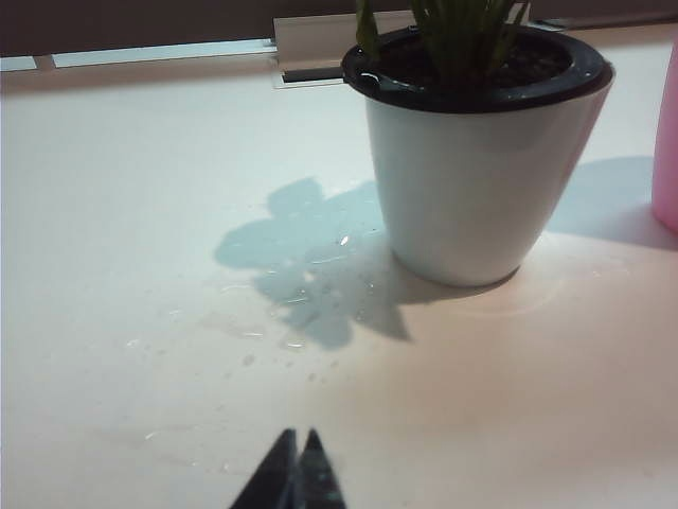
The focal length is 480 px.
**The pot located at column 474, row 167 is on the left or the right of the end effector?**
right

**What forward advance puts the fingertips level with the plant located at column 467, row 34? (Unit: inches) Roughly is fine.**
roughly 7 in

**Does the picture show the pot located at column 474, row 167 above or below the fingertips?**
above

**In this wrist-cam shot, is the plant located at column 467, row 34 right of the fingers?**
yep

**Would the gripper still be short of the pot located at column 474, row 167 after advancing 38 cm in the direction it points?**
nope

